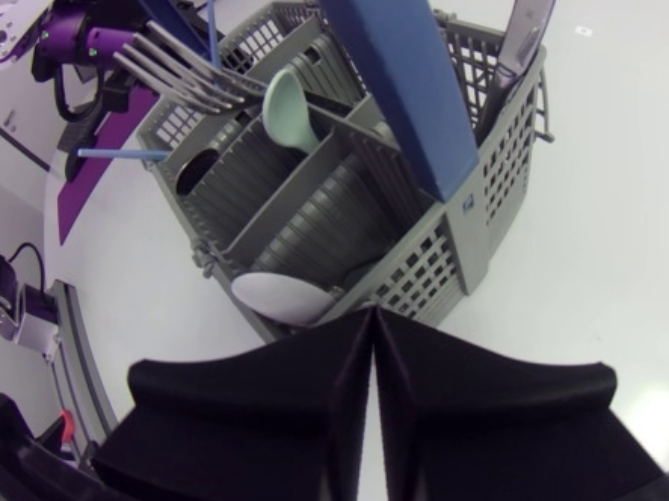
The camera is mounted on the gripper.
Operator: Estimate, in the real 3D scene, the distance from the spot at (449, 122) to the spot at (133, 236).
1) 0.289 meters 2) 0.412 meters
Robot: 2)
Operator: Estimate, in the real 3D scene, the distance from the spot at (147, 275) to the spot at (319, 196).
1) 0.499 meters 2) 0.272 meters
Robot: 2)
Operator: Estimate, in the real 3D scene, the distance from the spot at (104, 299) to the spot at (349, 30).
1) 0.443 meters 2) 0.740 meters
Robot: 1)
Operator: does the spot at (449, 122) sit closer to the lens than the spot at (609, 47) does
1) No 2) Yes
Robot: 2)
Operator: Can you tell how far the spot at (147, 275) is from the camera?
1) 0.338 meters 2) 0.646 meters
Robot: 1)
Operator: The spot at (104, 299) — depth?
1) 0.092 meters 2) 0.146 meters 3) 0.232 meters 4) 0.368 meters
Robot: 4)
Operator: Nearer to camera: the spot at (319, 196), or the spot at (133, 236)?
1) the spot at (133, 236) 2) the spot at (319, 196)
Robot: 2)
